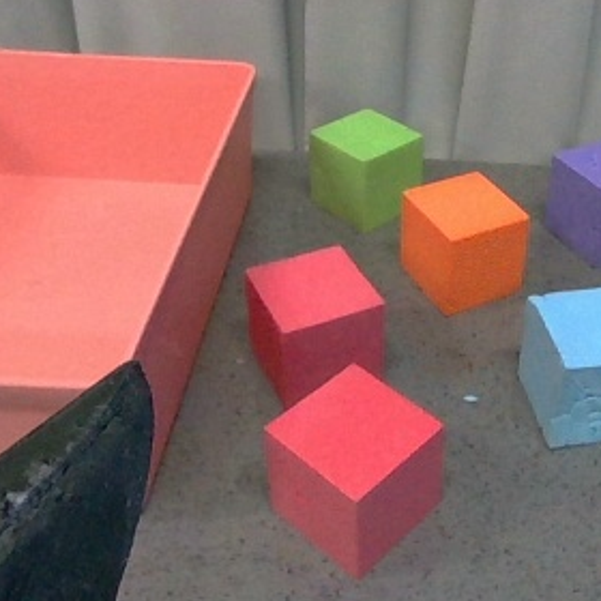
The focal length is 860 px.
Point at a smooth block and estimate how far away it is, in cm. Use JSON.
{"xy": [355, 453], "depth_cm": 37.7}
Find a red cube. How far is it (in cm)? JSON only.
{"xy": [318, 314], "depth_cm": 45.4}
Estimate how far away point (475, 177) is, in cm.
57.7
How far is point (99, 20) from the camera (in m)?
0.665
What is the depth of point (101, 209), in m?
0.629
